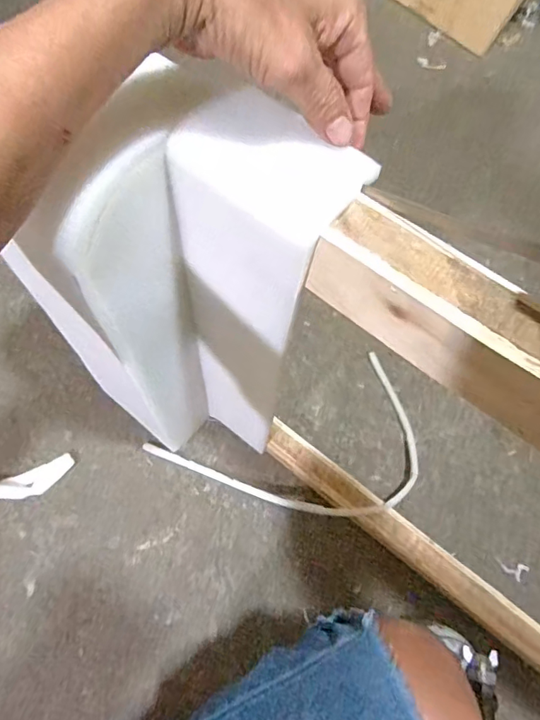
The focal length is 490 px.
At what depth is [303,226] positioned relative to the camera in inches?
10.21

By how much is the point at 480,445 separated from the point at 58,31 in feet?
2.512

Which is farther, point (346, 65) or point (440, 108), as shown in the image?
point (440, 108)

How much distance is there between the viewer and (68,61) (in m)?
0.183

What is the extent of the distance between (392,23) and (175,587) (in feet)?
4.431

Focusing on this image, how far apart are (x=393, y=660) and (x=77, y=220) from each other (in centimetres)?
32.7

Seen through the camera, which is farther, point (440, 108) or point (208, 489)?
point (440, 108)

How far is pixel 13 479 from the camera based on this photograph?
734 mm

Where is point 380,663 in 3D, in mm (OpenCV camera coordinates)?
(69, 190, 320)

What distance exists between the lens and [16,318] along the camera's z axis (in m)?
0.828

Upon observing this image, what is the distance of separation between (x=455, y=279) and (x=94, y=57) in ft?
0.634

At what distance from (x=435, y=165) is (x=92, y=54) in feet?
3.033

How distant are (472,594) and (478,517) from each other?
0.119m

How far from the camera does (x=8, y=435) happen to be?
0.760m

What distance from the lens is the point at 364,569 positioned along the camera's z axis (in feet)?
2.332

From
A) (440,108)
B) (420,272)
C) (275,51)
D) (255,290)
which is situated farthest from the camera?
(440,108)

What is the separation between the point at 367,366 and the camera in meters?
0.825

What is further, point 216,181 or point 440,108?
point 440,108

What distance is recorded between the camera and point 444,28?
1.183 metres

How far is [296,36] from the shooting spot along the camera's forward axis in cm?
20.9

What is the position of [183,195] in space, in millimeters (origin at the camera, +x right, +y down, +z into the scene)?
(-54, -104, 300)

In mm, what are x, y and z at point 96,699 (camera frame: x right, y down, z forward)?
(-219, 425, 637)

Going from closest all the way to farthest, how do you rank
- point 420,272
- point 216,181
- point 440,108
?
1. point 420,272
2. point 216,181
3. point 440,108
